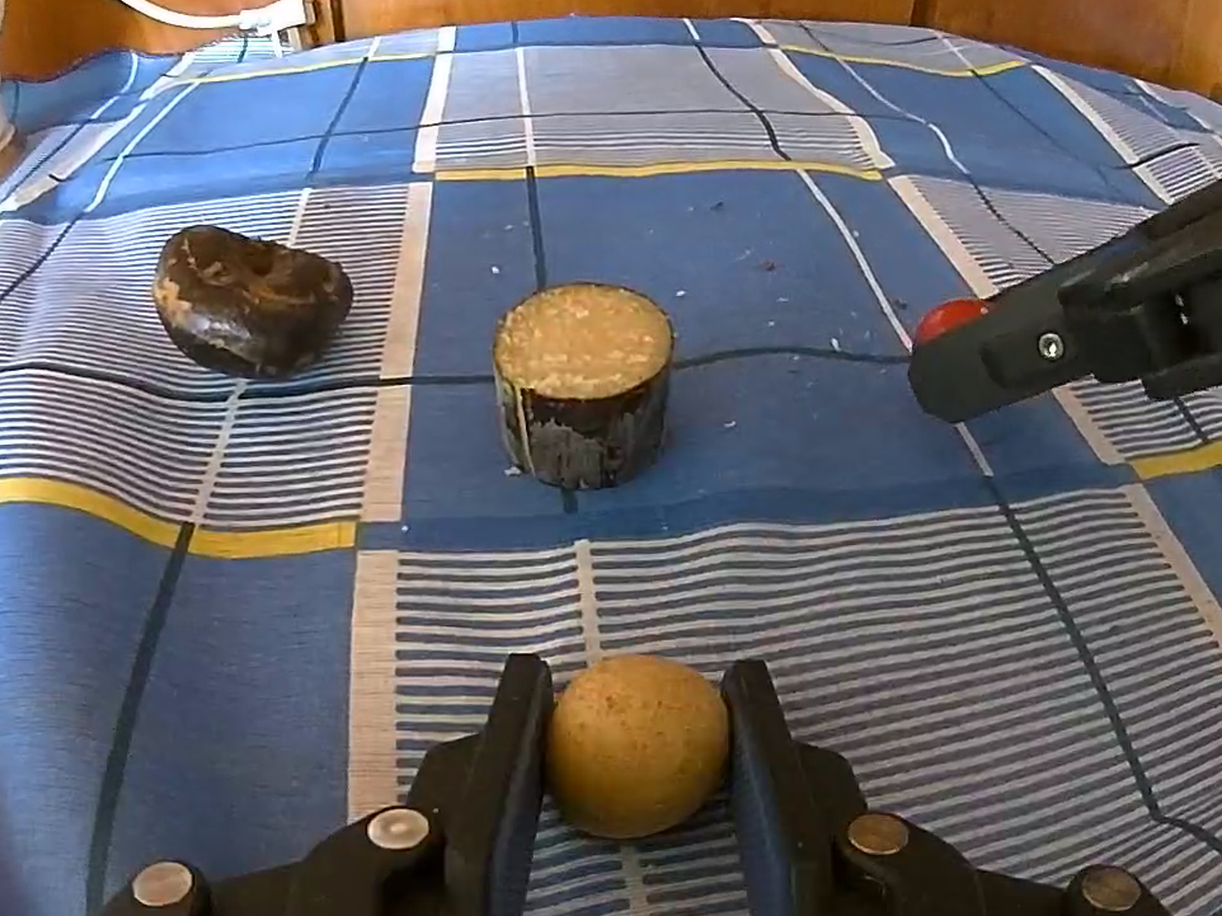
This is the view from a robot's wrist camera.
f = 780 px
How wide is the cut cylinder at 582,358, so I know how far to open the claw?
0.032 m
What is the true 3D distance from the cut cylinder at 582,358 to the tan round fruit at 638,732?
0.073 m
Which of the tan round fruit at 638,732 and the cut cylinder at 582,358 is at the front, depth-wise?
The tan round fruit
